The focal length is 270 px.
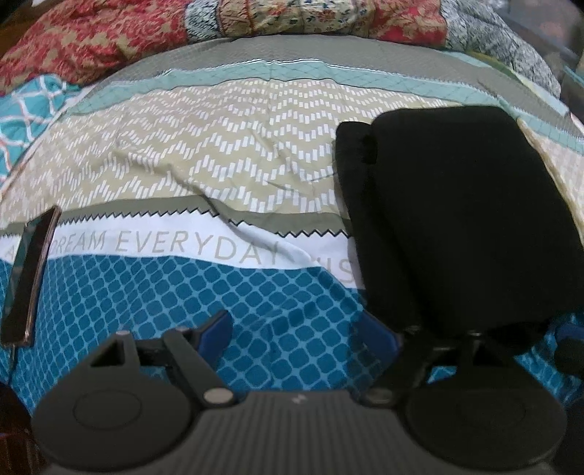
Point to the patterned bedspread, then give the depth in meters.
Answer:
[219, 164], 0.230 meters

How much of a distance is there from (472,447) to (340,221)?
0.179 meters

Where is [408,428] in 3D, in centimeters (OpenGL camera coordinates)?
(2.4, -3.9, -4.8)

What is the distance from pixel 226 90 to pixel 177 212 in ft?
0.758

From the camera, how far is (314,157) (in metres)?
0.248

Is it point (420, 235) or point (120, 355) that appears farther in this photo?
point (420, 235)

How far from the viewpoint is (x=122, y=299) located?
164 millimetres

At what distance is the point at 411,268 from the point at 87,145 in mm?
413

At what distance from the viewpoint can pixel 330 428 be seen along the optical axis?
0.050 meters

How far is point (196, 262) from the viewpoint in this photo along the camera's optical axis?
0.184 meters

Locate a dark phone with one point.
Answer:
(29,278)

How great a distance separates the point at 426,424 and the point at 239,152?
0.252 m

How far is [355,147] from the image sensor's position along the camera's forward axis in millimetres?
219

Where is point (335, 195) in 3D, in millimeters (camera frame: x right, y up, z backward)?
(30, 48, -220)

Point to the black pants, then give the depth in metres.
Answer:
[456,219], 0.139 metres

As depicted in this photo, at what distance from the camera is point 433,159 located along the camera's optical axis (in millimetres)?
159

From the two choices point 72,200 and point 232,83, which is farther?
point 232,83

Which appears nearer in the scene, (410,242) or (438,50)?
(410,242)

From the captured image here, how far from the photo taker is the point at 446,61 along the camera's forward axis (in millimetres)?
456

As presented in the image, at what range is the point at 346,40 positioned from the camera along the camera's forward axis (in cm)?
46.8

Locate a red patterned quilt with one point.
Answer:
(146, 37)
